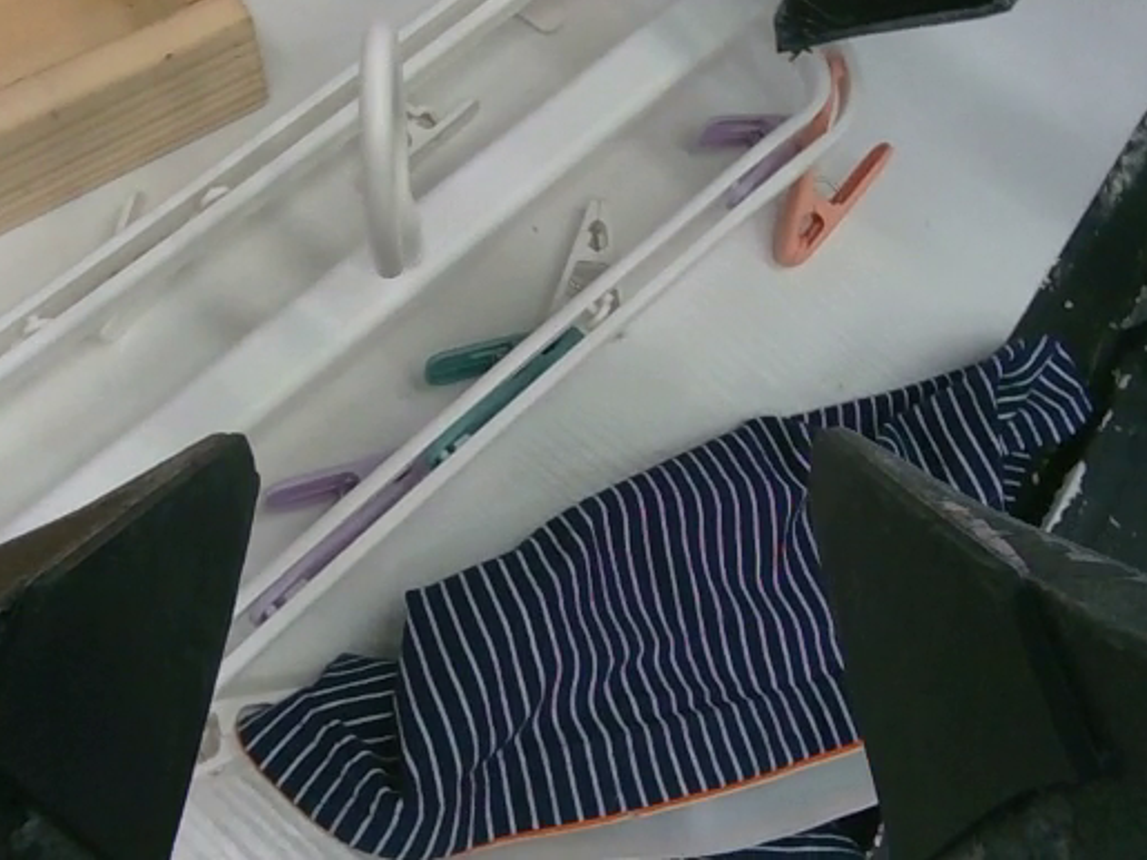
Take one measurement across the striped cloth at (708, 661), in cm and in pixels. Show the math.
Actual size ~ 10.0 cm
Endpoints: (623, 481), (764, 777)
Size in pixels = sqrt((764 - 623)**2 + (777 - 481)**2) = 328 px
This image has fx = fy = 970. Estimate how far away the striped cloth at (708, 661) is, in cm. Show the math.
Depth = focal length * actual size / size in pixels = 970 * 10.0 / 328 = 29.6 cm
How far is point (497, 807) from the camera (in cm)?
27.3
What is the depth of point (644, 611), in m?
0.309
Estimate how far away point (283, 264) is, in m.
0.349
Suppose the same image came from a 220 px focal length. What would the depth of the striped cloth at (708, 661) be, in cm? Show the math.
Depth = focal length * actual size / size in pixels = 220 * 10.0 / 328 = 6.7 cm
